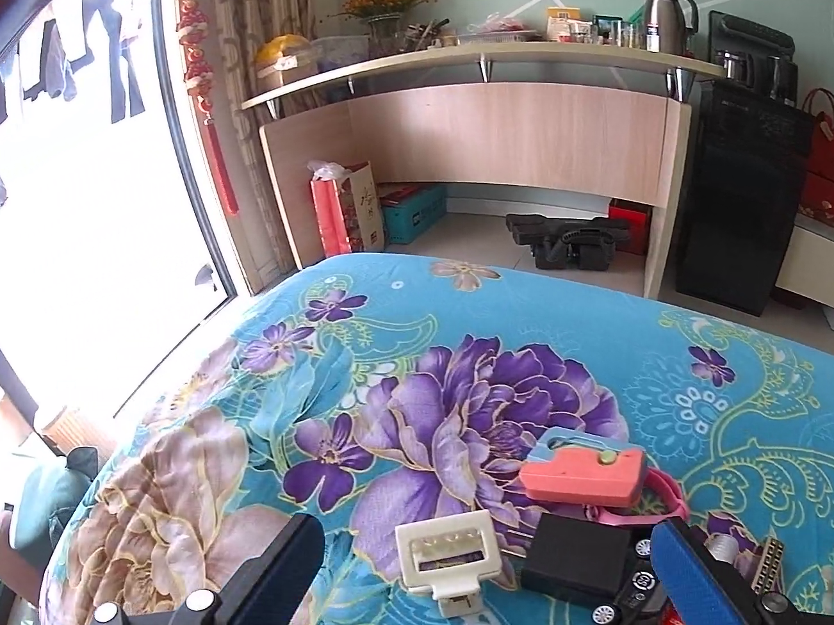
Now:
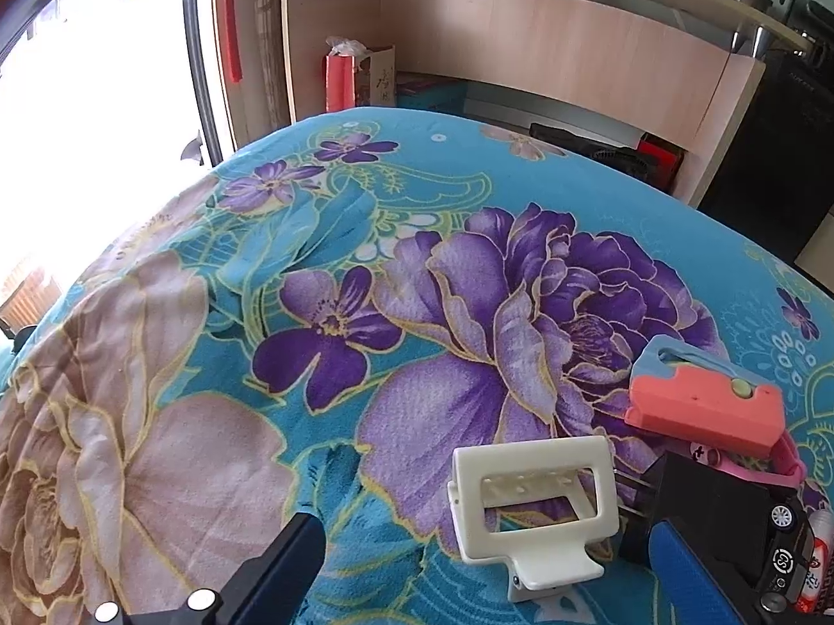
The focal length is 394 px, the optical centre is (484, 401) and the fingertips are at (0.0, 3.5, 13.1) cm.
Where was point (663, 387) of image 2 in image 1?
[542, 469]
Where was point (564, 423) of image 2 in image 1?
[481, 503]
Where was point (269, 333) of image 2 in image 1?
[291, 465]
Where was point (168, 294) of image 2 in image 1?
[218, 440]
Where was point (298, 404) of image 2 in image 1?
[314, 508]
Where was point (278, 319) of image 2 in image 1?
[295, 455]
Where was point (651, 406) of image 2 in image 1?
[533, 484]
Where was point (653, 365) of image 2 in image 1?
[542, 452]
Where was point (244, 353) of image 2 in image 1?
[277, 479]
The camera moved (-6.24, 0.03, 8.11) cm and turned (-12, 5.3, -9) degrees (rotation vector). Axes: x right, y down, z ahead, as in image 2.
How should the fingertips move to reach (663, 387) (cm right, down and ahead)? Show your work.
In image 1: (542, 469)
Lens distortion: too large to triangulate
Depth ≈ 14.6 cm
Right of the camera ≈ 7.1 cm
Down from the camera ≈ -0.6 cm
From the fingertips = (right, down, depth) - fingertips = (7.1, -0.6, 14.6) - (0.0, 3.5, 13.1) = (7.1, -4.1, 1.5) cm
If I closed now, would that point be between the fingertips? no
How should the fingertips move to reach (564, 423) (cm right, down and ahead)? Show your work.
In image 1: (481, 503)
Lens distortion: small
With the camera's turn undone = (481, 503) rotated by (12, -5.3, 9) degrees = (436, 414)
Shift in x = 436 - 564 = -128 px
Pixels from centre = 436 - 484 = -48 px
Depth = (focal length · move right - pixels from centre · move ahead) / shift = (394 · (-6.24) - (-48) · 8.11) / (-128) = (-2458.56 - (-389.28)) / (-128) = -2069.28 / (-128) = 16.2 cm
Right of the camera = (x - centre x) · depth / focal length = (564 - 484) · 16.2 / 394 = 3.3 cm
Down from the camera = (y - centre y) · depth / focal length = (423 - 401) · 16.2 / 394 = 0.9 cm
From the fingertips = (right, down, depth) - fingertips = (3.3, 0.9, 16.2) - (0.0, 3.5, 13.1) = (3.3, -2.6, 3.1) cm
If I closed now, would that point be between the fingertips? no
